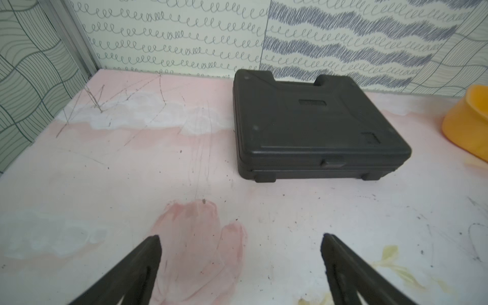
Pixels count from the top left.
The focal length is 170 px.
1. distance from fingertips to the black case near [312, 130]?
17.6 cm
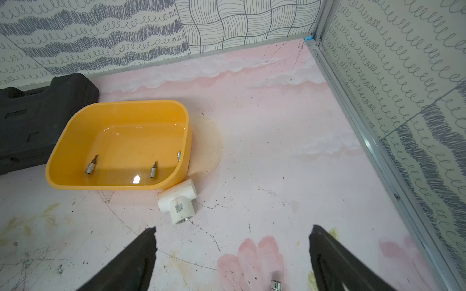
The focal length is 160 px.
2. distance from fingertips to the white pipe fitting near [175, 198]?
20.1 cm
